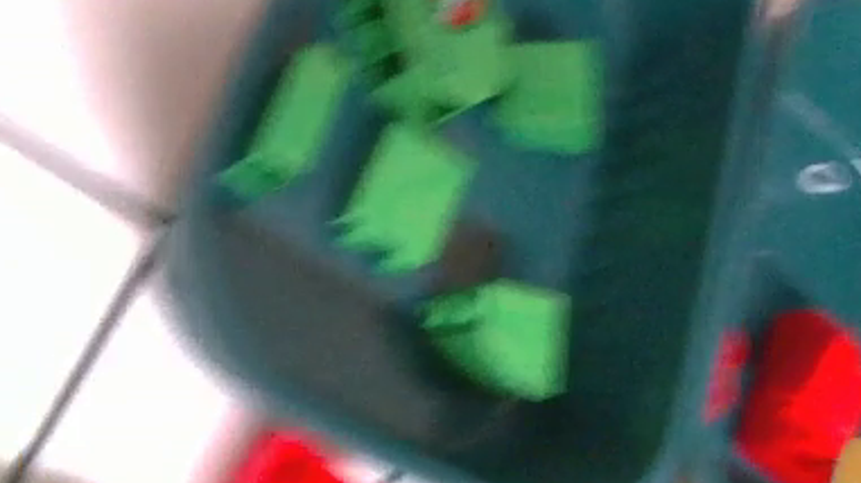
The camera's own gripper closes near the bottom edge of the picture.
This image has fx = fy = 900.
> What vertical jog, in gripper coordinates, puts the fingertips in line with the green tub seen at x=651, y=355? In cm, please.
down: 10.5
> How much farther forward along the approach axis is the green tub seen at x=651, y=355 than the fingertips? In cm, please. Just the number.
15.1
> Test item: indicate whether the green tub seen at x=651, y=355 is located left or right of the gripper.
right
